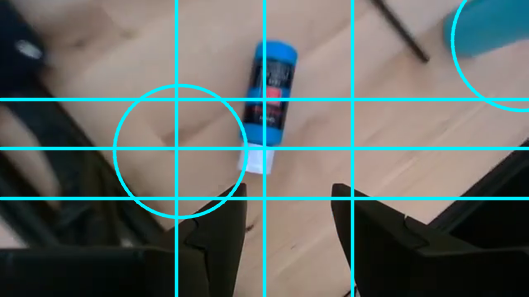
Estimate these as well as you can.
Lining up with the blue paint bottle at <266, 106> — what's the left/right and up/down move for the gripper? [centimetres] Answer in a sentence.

Lining up the fingers on the blue paint bottle at <266, 106> means moving them 1.1 cm to the left and 1.9 cm up.

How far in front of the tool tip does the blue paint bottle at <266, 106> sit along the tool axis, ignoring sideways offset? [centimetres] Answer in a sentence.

The blue paint bottle at <266, 106> lies ahead of the gripper tips, along the gripper axis, by 9.8 cm.

